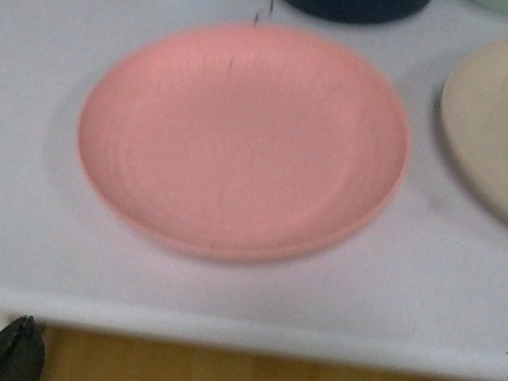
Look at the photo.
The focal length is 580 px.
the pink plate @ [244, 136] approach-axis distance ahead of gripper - 0.31 meters
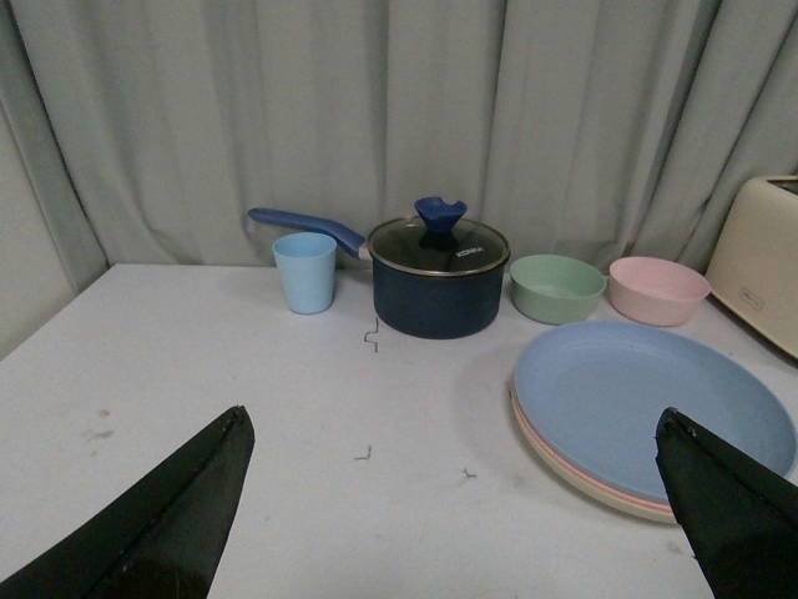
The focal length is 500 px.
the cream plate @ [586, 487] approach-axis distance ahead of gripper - 0.18 meters
